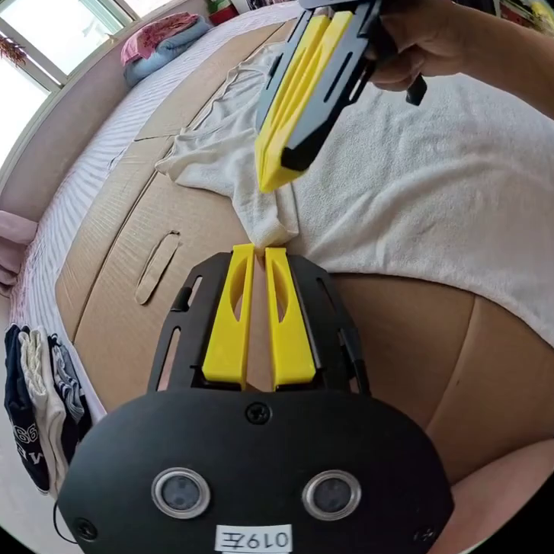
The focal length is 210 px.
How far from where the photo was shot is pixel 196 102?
0.446 m

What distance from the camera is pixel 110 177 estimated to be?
510mm

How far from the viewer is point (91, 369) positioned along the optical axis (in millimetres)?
311

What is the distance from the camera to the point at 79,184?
74.2 centimetres

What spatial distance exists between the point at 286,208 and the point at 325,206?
0.046 meters

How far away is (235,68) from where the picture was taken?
1.359 feet

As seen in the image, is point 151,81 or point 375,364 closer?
point 375,364

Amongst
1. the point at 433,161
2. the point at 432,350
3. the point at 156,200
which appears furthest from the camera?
the point at 156,200

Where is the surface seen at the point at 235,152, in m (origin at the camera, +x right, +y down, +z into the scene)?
(-0.064, -0.196, 0.300)

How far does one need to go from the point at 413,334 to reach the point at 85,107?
2414 mm

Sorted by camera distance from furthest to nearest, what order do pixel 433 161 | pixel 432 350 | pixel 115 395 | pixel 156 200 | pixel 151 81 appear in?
1. pixel 151 81
2. pixel 156 200
3. pixel 115 395
4. pixel 433 161
5. pixel 432 350

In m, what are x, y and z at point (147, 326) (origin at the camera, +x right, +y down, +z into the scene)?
(-0.191, 0.080, 0.283)

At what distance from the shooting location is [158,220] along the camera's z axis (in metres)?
0.346

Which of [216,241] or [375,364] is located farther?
[216,241]

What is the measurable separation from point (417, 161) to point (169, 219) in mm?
384

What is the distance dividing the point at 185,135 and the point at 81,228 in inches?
18.89

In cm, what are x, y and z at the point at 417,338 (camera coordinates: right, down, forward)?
(12.9, 5.9, 17.3)

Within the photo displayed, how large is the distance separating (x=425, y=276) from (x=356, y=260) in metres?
0.070

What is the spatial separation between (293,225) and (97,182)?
0.896 m

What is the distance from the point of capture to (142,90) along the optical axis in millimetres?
914

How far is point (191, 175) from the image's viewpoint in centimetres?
32.1

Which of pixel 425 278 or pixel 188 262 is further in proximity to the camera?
pixel 188 262

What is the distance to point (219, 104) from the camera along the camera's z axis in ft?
1.245
